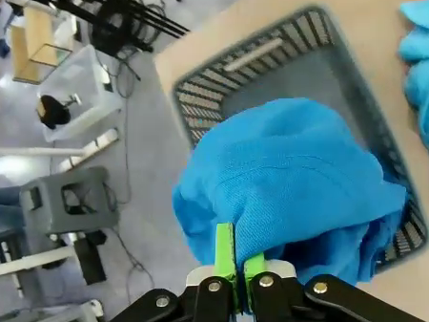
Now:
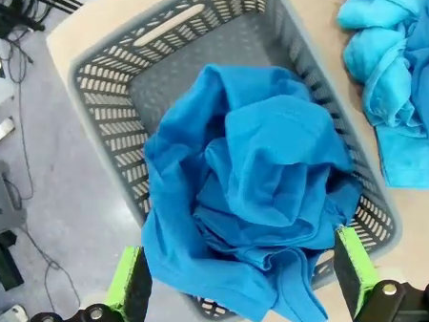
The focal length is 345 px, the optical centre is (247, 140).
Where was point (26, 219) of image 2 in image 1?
[118, 221]
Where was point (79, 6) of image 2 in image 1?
[186, 32]
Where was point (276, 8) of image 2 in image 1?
[340, 43]
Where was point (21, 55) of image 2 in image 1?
[129, 73]
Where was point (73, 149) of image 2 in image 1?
[173, 162]
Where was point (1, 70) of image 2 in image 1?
[109, 84]
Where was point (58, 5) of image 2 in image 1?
[166, 29]
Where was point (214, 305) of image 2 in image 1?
hidden
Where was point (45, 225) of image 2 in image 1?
[137, 229]
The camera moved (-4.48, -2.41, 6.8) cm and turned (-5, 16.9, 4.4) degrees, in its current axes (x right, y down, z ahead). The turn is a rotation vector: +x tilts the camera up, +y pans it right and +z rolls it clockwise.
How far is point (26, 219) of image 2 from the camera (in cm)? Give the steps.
Same point in image 1: (118, 221)
Lens distortion: too large to triangulate
Estimated depth ≈ 143.9 cm
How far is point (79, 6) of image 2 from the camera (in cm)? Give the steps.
Same point in image 1: (186, 32)
Lens distortion: too large to triangulate
Estimated depth ≈ 116.6 cm
